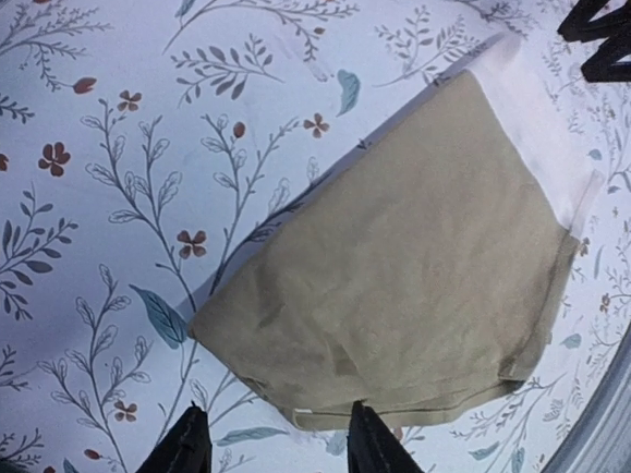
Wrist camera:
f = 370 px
Counting only the direction the gripper points, the khaki cloth at <404, 295> is ahead of the jaw tips by 9cm.
The left/right displacement of the khaki cloth at <404, 295> relative to the tool tip is 6cm to the right.
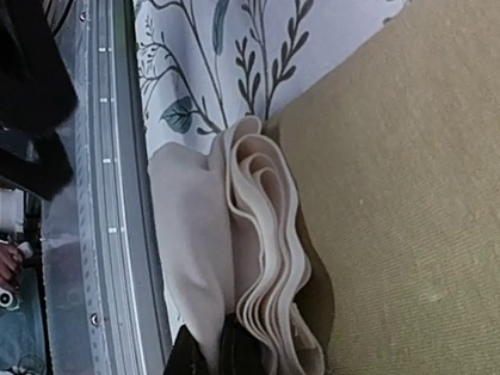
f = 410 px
The left/right displacement of the tan cloth at <437, 154> relative to the tool tip is 4cm to the right.
